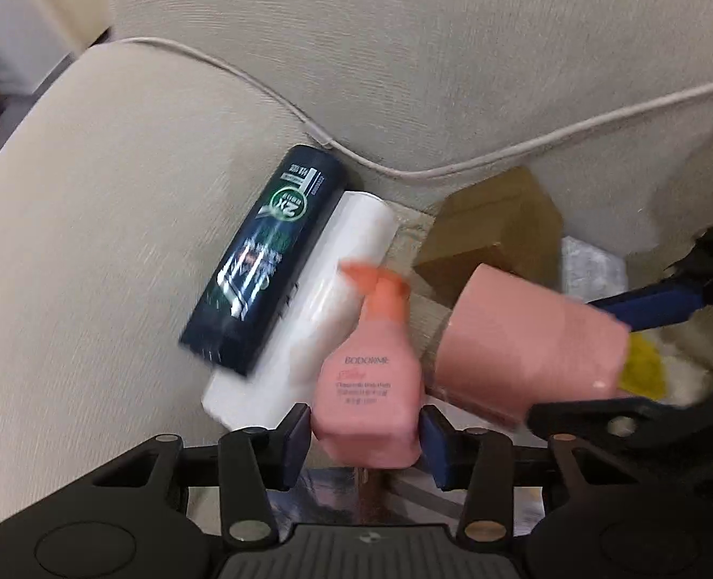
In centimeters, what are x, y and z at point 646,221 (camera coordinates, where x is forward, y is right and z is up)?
(18.1, 16.2, 4.1)

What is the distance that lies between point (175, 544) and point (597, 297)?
0.718 feet

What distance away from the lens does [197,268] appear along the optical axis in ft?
0.73

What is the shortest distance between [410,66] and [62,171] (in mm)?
224

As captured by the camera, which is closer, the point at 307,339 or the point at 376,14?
the point at 376,14

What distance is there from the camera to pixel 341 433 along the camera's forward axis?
0.13 meters

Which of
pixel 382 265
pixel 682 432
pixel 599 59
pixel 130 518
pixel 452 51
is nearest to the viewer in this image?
pixel 130 518

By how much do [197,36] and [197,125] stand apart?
7.8 centimetres

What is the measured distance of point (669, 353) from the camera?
8.26 inches

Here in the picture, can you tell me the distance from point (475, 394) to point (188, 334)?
0.15 metres

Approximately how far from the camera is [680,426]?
0.09 metres

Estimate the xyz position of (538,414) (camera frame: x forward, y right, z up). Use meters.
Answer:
(0.132, 0.067, -0.045)

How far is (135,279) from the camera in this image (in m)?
0.21

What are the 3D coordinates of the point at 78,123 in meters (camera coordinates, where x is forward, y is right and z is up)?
(0.212, -0.193, 0.118)

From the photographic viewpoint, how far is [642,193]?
17.1cm

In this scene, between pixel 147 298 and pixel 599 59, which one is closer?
pixel 599 59

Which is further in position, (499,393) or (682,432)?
(499,393)

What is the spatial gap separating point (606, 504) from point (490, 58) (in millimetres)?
190

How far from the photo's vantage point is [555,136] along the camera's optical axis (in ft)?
0.58

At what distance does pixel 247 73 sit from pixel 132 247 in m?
0.14

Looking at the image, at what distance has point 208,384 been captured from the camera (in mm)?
225

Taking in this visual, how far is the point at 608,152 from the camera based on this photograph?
168 mm

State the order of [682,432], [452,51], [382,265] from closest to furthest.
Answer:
[682,432], [452,51], [382,265]
